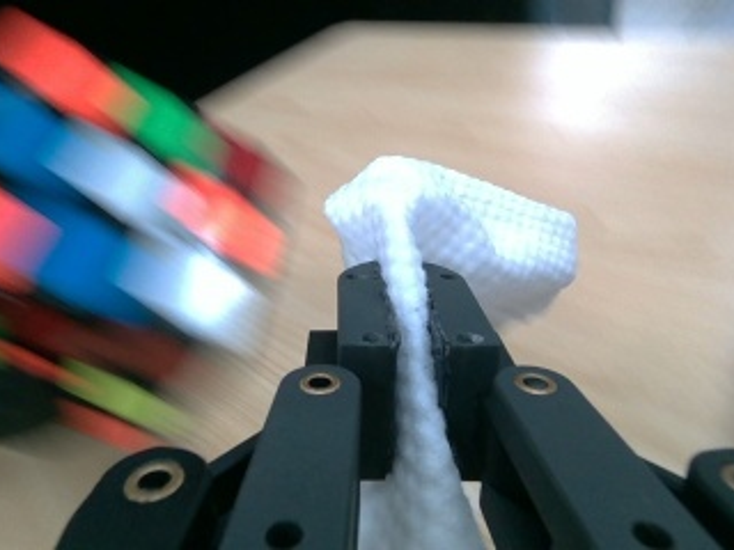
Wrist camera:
Q1. Where along the depth axis is the wipe near column 453, row 246, counting from the camera in cm?
A1. 14.4 cm.

Q2. Judge whether the surface at column 730, row 399 lies more than 34 cm away from the camera.
A2. No.

Q3. How far into the scene is the surface at column 473, row 422, counting from the camera in cm?
A3. 7.9 cm.

